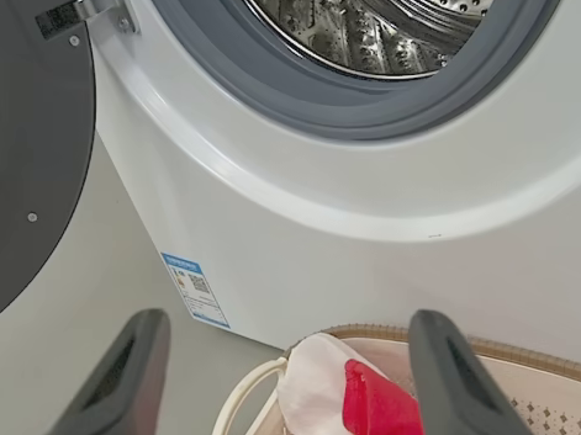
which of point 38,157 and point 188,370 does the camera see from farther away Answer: Point 188,370
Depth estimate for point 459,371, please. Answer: 9.2 cm
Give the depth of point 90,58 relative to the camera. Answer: 53.8 cm
